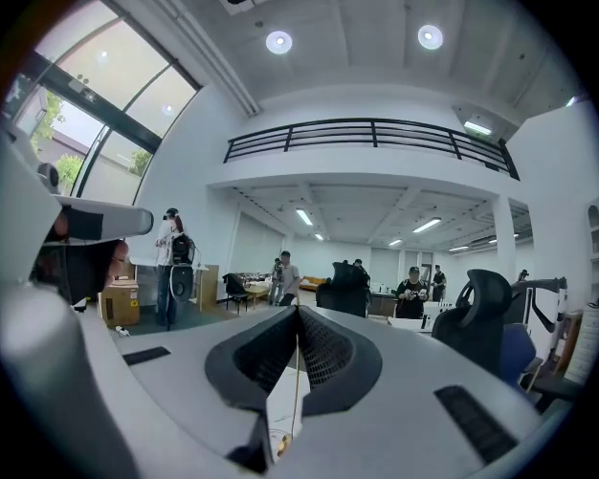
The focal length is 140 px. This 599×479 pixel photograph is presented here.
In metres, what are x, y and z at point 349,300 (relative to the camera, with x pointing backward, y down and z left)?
(-0.898, 0.413, -0.337)

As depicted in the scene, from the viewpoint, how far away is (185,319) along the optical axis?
1.70 m

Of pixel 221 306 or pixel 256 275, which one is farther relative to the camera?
pixel 256 275

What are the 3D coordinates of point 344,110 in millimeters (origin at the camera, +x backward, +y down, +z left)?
(-2193, -2555, -900)

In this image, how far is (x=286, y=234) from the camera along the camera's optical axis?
6005 mm

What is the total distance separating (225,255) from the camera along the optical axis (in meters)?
3.29

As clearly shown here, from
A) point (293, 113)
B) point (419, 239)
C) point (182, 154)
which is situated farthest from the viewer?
point (419, 239)

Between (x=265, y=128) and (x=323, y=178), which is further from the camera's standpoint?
(x=265, y=128)

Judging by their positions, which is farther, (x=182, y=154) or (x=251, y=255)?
(x=251, y=255)

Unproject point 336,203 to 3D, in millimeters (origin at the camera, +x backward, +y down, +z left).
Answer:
(-3152, -826, -836)

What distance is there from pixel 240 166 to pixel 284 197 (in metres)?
1.27

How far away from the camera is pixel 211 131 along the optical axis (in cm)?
231.1

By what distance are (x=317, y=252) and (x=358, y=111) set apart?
5055mm

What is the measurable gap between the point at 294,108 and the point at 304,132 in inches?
44.33

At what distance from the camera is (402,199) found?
221.5 cm

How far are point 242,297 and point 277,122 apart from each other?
3969mm

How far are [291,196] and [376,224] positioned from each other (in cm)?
257.2

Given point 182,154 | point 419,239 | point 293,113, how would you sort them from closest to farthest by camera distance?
point 182,154, point 293,113, point 419,239

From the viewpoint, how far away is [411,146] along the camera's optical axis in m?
1.68

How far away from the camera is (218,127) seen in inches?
95.71

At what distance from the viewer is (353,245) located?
5.74m

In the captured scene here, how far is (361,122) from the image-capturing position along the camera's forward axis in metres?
1.96

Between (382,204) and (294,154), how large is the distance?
2.07 m
